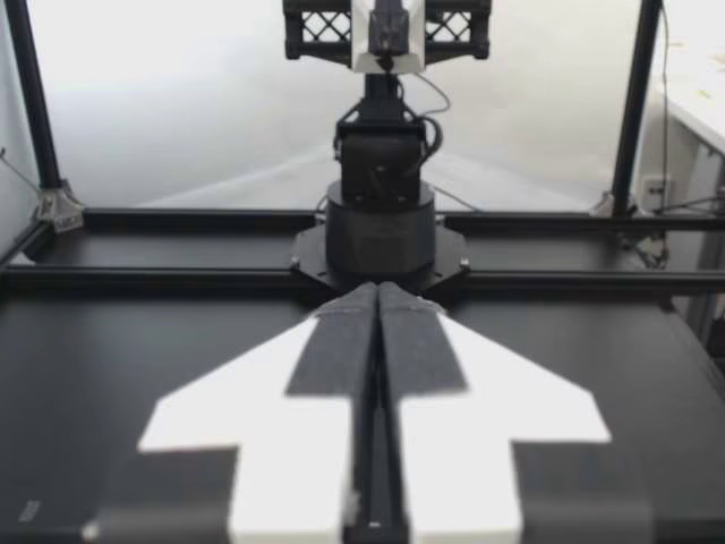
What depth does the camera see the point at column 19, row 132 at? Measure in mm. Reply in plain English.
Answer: From where the picture was taken, the point at column 19, row 132 is about 904 millimeters away.
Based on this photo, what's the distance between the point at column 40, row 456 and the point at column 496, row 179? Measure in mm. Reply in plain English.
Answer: Going straight from the point at column 40, row 456 to the point at column 496, row 179 covers 674 millimeters.
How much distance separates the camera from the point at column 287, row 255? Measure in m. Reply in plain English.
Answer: From the viewpoint of this photo, the point at column 287, row 255 is 0.880 meters away.
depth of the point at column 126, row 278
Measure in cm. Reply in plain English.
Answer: The point at column 126, row 278 has a depth from the camera of 80.5 centimeters.
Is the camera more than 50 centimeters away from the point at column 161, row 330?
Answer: Yes
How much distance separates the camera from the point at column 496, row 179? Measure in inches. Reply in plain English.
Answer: The estimated depth of the point at column 496, row 179 from the camera is 39.8 inches.
